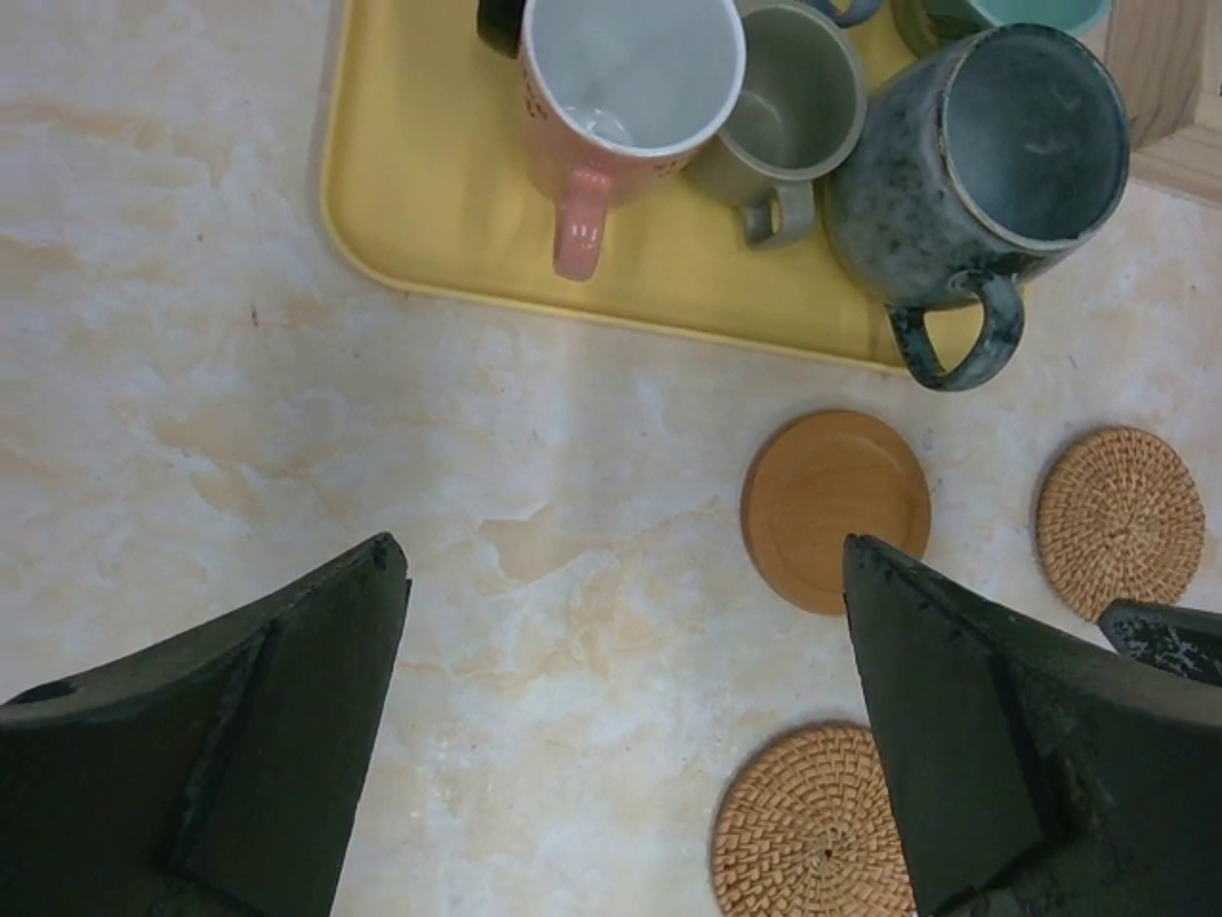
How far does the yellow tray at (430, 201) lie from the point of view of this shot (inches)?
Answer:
11.4 in
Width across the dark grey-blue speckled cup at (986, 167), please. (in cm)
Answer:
8.5 cm
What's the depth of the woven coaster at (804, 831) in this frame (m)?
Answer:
0.320 m
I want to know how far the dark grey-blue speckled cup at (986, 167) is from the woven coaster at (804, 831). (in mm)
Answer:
289 mm
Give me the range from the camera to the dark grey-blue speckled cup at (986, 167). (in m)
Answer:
0.300 m
